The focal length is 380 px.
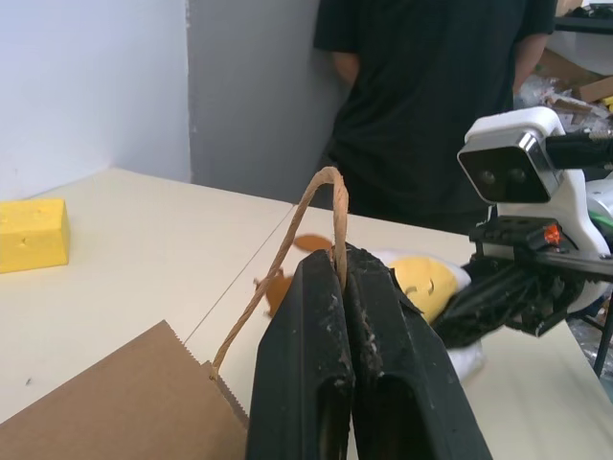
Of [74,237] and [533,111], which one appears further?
[74,237]

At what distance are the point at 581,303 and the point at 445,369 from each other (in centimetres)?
17.4

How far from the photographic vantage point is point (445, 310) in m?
0.16

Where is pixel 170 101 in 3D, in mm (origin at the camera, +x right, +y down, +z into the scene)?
(-304, -293, 840)

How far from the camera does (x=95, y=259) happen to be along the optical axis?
45.6 centimetres

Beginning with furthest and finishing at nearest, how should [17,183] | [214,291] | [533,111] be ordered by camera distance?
[17,183] > [214,291] > [533,111]

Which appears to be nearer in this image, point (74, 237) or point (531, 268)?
point (531, 268)

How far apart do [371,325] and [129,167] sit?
0.83 meters

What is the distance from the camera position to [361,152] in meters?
0.85

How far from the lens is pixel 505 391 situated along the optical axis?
0.33 meters

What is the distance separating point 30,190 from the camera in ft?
1.96

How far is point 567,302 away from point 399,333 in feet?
0.54

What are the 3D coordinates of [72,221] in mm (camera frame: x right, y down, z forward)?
(-332, -14, 533)

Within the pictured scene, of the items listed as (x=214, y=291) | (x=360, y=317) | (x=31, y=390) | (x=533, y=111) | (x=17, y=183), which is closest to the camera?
(x=360, y=317)

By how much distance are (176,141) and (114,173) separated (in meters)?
0.20

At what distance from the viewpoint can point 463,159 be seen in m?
0.19

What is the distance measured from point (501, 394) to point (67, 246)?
49.0 centimetres

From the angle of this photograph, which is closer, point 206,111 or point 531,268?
point 531,268

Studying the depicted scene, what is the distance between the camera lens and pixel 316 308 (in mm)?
67

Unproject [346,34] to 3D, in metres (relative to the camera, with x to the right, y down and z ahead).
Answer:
(0.090, -0.438, 0.828)

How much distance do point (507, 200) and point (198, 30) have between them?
0.85m

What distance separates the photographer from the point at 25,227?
410 mm

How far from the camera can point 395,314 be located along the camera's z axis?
66 mm
